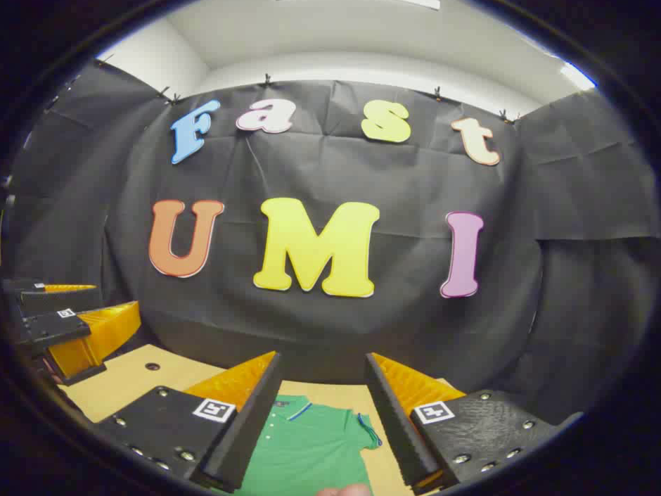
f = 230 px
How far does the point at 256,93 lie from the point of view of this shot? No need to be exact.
773mm.
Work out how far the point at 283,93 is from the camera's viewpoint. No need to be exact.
801mm.
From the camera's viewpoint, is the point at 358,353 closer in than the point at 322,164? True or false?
True.
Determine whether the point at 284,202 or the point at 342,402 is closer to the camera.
The point at 342,402.
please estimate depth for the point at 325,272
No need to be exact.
652mm.
